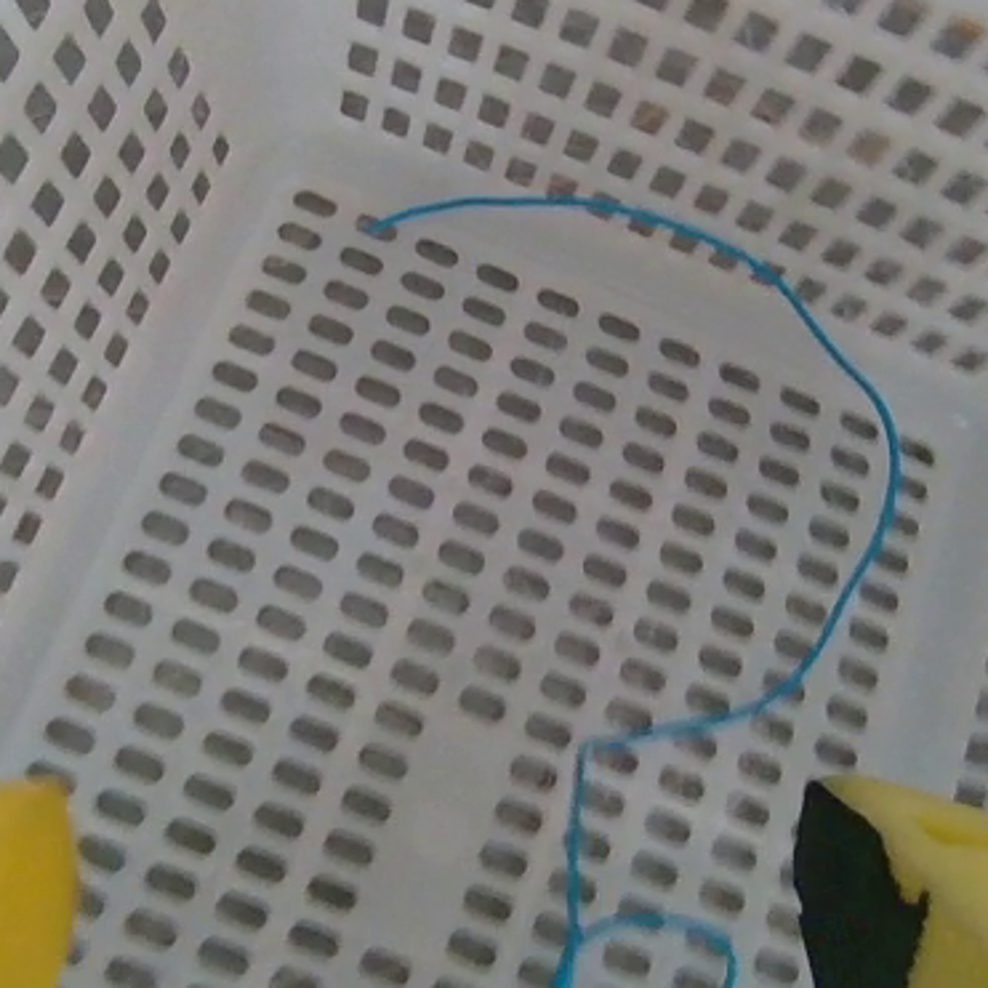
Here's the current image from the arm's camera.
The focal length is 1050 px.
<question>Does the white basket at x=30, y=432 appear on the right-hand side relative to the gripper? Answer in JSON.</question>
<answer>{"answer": false}</answer>
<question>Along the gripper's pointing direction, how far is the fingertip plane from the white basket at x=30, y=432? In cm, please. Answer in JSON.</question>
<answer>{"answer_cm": 11.5}</answer>
